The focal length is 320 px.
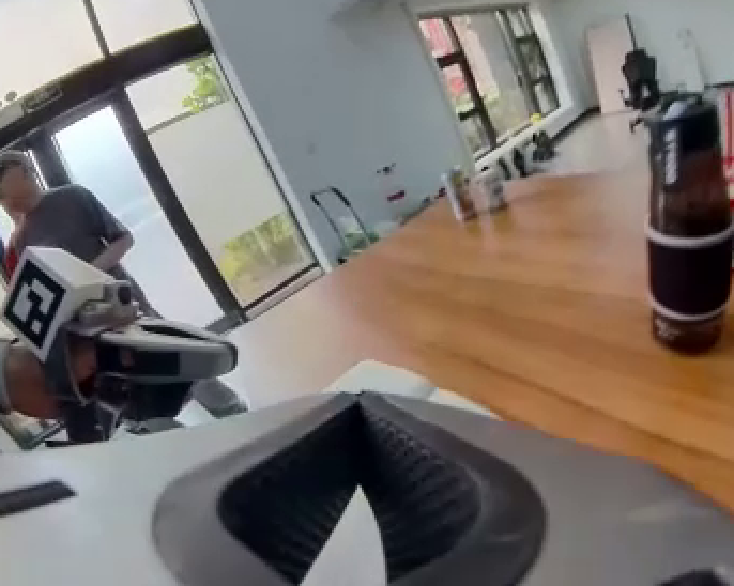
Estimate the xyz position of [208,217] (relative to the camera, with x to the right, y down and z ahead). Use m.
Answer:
(-1.464, -0.668, 2.727)

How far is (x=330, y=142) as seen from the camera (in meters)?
2.841

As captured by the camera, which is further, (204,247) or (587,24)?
(587,24)

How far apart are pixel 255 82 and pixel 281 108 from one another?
13.03 inches

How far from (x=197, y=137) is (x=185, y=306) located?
5.174 feet

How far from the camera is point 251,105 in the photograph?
7.945ft

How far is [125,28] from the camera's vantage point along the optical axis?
6.186 feet

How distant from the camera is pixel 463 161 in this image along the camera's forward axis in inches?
145.49

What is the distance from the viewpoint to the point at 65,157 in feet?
6.483

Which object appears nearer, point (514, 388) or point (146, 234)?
point (514, 388)

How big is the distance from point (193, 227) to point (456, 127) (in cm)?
320.5

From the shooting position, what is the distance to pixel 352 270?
3.053ft

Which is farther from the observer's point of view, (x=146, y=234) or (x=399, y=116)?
(x=399, y=116)

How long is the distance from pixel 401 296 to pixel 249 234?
8.628 feet

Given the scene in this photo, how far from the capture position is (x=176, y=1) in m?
2.030

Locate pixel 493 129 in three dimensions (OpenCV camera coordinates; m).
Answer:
(1.923, -2.399, 4.257)

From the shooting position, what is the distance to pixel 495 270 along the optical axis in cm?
60.4

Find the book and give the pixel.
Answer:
[392, 383]
